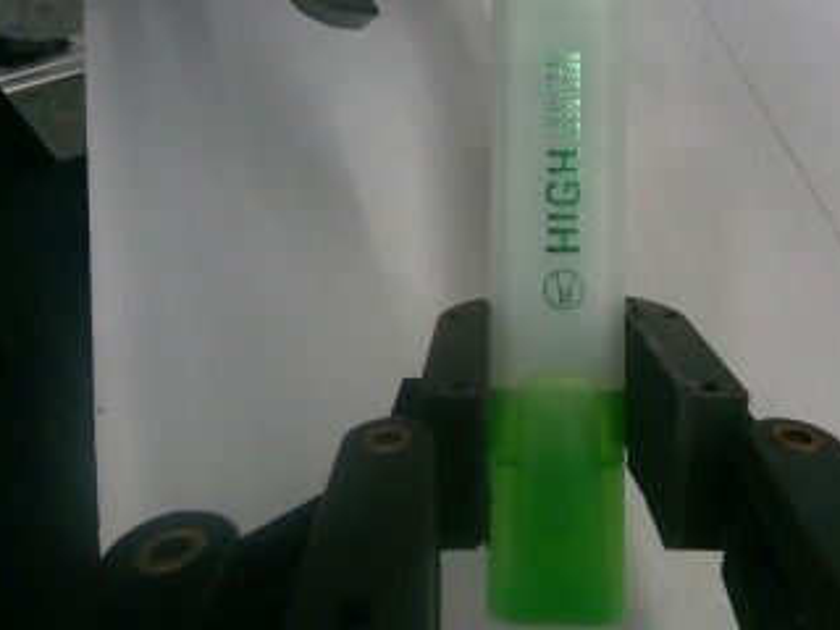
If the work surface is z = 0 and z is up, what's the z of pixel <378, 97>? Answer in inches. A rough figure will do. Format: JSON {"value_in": 0}
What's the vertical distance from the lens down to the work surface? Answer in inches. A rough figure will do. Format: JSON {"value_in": 5}
